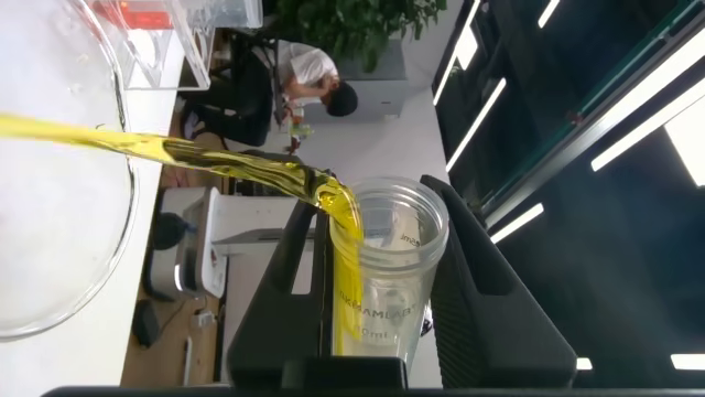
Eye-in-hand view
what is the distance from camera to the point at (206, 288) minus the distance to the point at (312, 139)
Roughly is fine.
-6 feet

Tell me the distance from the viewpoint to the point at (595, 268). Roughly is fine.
12 feet

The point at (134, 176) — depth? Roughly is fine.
1 foot

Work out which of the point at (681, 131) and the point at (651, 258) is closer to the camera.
the point at (681, 131)

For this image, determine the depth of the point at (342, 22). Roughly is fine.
9 feet

